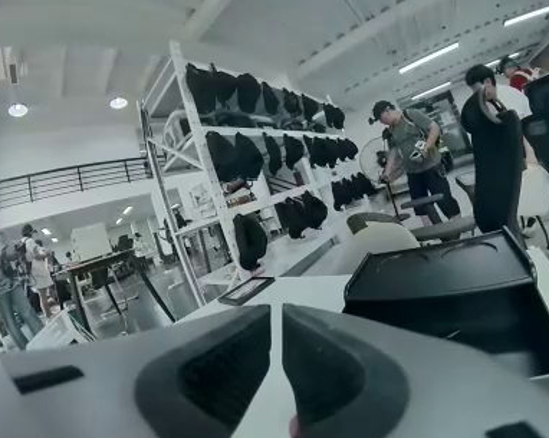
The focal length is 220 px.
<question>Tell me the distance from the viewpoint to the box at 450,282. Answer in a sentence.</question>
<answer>The box at 450,282 appears at a camera distance of 0.2 metres.</answer>
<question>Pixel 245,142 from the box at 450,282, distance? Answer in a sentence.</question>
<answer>The direct distance between pixel 245,142 and the box at 450,282 works out to 1.0 metres.</answer>
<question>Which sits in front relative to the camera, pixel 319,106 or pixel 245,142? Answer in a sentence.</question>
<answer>In this photo, of pixel 319,106 and pixel 245,142, the one closer to the camera is pixel 245,142.</answer>
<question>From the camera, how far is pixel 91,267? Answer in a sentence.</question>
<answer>Pixel 91,267 is at a depth of 1.3 metres.</answer>
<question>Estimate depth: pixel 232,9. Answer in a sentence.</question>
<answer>From the lens, pixel 232,9 is about 1.5 metres away.</answer>
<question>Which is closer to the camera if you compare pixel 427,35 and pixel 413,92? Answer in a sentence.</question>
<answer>Looking at pixel 427,35 and pixel 413,92, what sits nearer the lens is pixel 427,35.</answer>
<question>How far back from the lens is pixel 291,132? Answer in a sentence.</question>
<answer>From where the picture was taken, pixel 291,132 is about 1.4 metres away.</answer>
